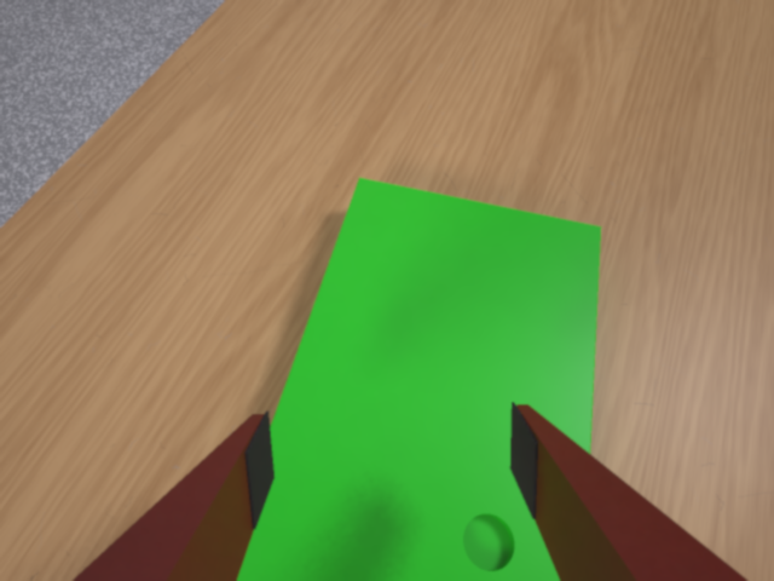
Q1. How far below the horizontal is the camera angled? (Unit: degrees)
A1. around 62°

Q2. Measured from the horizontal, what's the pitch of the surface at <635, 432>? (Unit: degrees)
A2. around 0°

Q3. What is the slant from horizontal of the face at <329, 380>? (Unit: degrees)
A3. around 0°

